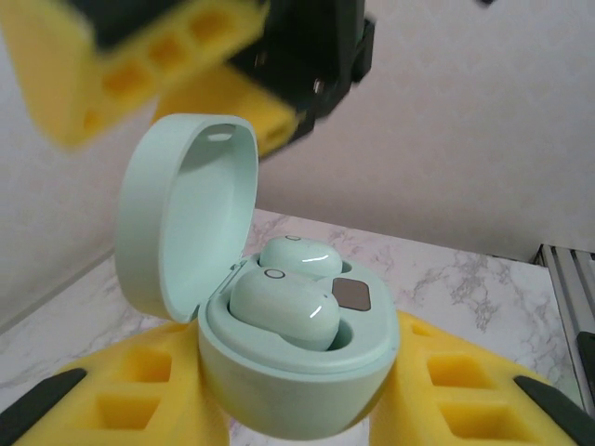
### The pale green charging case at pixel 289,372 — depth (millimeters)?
It's about 55 millimeters away.

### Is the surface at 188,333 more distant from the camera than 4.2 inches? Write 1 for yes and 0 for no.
0

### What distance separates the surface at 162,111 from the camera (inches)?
The camera is 5.5 inches from the surface at 162,111.

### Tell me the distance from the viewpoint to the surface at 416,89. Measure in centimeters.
Estimated at 59.9 centimeters.

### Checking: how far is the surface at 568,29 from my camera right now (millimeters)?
486 millimeters from the camera.

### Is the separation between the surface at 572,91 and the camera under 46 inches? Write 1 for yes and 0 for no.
1

